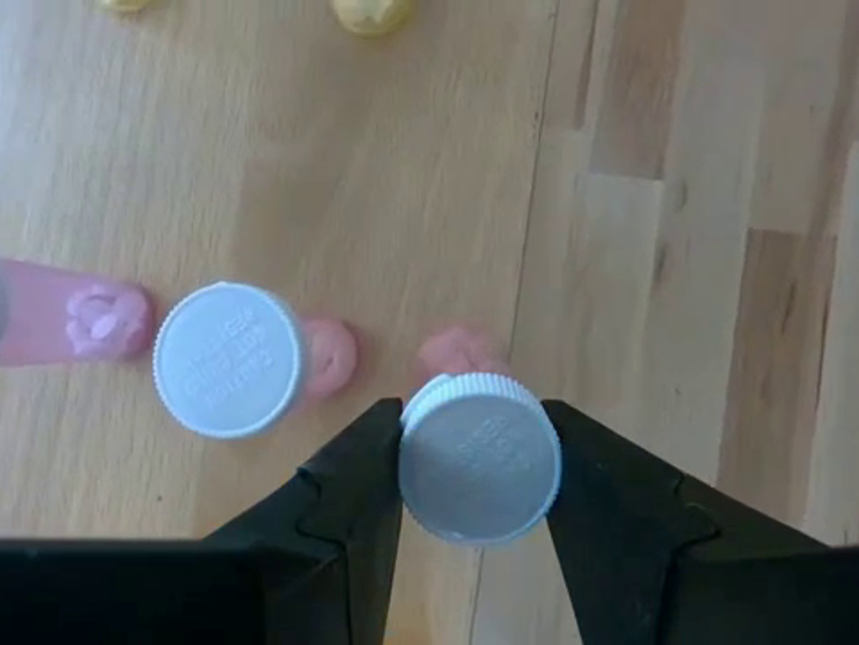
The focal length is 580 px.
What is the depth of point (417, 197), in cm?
15.5
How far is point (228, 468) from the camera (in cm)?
15.8
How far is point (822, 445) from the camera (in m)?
0.28
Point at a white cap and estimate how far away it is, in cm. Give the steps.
Position in the image: (482, 459)
Edge pixels: (480, 373), (480, 545)
Apparent span = 545 - 373 = 172 px
True span: about 2.6 cm
Distance from the camera = focal length * true span / apparent span = 580 * 2.6 / 172 = 8.8 cm
